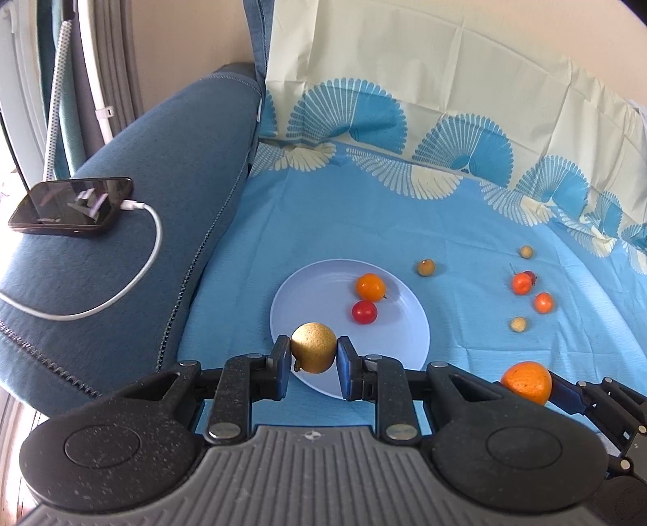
If a depth cutoff kept only the closer of the speckled golden-brown fruit at (313,344) and the phone, would the speckled golden-brown fruit at (313,344) be kept? Answer: yes
If the phone got shoved toward the speckled golden-brown fruit at (313,344), would it move to the right from the camera's view? Answer: yes
An arrow drawn on the photo from the phone to the small orange tomato at (371,289) points which way horizontally, left or right? Answer: right
Under the convention that brightness falls off with distance from the lens in a depth image, which object shows up more brightly, the red cherry tomato at (364,311) or the phone? Answer: the phone
